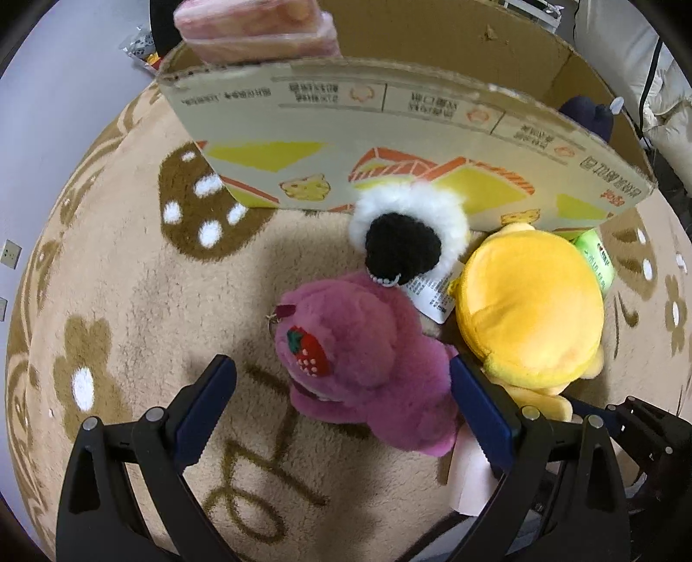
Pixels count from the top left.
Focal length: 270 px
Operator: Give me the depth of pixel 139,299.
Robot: 5.6 inches
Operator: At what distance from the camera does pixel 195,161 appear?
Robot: 6.5 inches
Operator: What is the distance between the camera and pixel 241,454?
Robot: 4.9 inches
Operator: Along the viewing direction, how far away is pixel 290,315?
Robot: 4.0 inches
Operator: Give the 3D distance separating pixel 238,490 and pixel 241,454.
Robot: 1.1 inches
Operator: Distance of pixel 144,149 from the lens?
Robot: 6.9 inches
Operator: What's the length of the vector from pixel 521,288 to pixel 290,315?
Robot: 3.9 inches
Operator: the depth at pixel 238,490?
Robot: 4.6 inches
